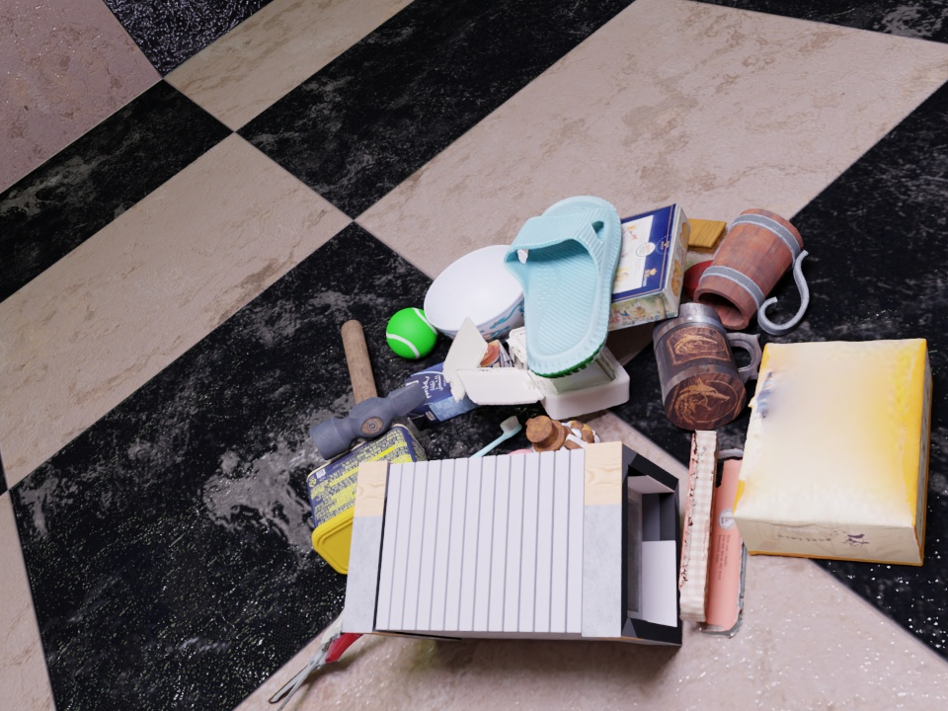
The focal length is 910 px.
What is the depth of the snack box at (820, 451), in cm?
78.6
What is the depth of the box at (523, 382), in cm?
97.9
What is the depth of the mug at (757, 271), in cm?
97.0
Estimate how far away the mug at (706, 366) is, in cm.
91.5
